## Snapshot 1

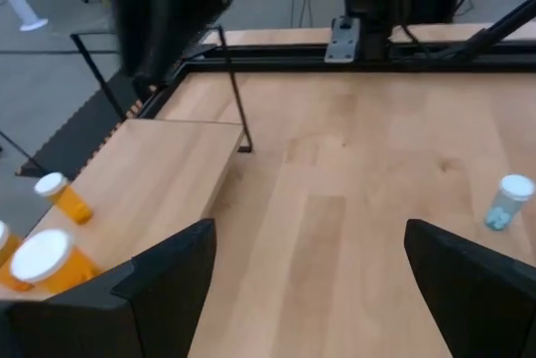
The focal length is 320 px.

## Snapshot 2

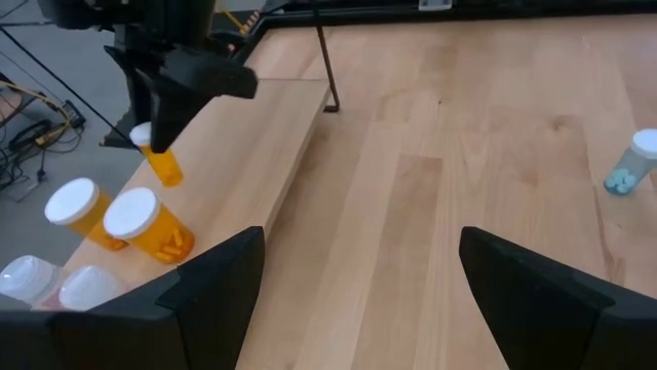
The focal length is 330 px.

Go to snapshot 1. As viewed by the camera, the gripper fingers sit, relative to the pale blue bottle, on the left.
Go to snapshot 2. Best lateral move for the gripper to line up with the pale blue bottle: right.
